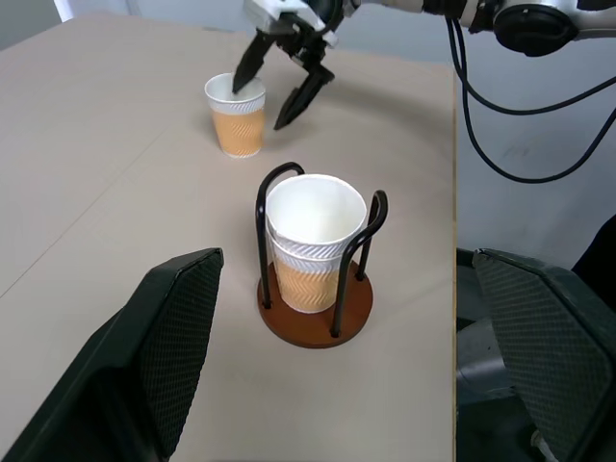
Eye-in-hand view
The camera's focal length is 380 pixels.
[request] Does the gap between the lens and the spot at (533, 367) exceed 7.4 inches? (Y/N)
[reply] N.
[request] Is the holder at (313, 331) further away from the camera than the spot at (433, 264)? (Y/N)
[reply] N.
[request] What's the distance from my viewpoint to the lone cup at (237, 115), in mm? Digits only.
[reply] 429
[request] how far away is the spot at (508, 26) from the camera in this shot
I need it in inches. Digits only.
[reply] 13.2
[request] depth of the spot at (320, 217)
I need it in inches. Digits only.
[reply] 11.8
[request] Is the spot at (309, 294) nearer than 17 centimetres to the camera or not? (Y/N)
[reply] N.
